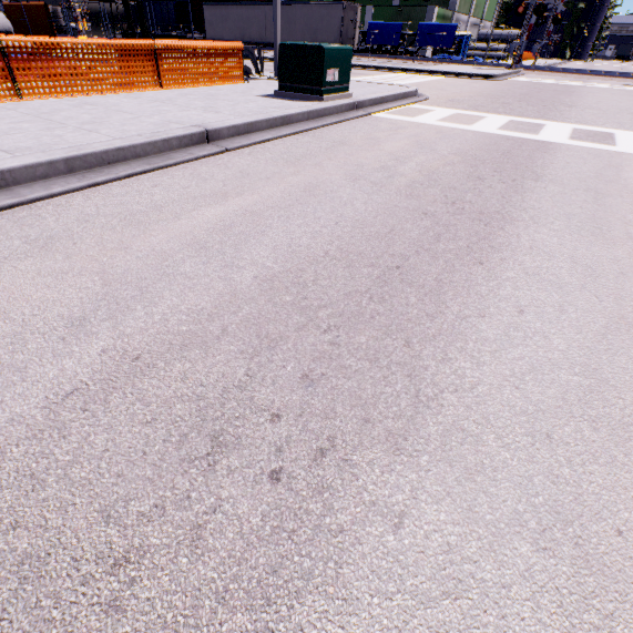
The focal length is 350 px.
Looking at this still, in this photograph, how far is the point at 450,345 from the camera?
2193 millimetres

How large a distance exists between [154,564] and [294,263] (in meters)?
2.12

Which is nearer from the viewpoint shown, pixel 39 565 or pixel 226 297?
pixel 39 565

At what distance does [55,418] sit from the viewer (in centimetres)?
162

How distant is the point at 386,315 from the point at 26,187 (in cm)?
402

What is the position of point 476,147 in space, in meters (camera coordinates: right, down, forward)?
(2.89, -3.07, 6.47)

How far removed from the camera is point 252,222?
3436mm

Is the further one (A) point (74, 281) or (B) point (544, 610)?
(A) point (74, 281)

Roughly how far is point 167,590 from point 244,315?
1447mm

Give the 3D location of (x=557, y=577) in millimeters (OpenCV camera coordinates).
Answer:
(830, 899, 1282)

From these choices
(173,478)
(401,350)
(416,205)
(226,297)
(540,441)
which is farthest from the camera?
(416,205)

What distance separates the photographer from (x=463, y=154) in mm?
6030

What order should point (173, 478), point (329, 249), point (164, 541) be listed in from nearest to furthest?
point (164, 541)
point (173, 478)
point (329, 249)

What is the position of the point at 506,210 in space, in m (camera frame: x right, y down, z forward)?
(2.14, -1.21, 4.06)

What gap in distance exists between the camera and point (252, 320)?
2.26 m

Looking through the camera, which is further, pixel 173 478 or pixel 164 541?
pixel 173 478

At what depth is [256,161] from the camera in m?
5.11

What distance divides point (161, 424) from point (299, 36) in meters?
35.3

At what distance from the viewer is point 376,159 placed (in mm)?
5530

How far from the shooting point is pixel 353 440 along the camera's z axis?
1.64 m

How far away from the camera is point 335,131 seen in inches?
278

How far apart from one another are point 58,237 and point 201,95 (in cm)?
714

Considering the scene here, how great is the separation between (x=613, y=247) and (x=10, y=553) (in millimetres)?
4672
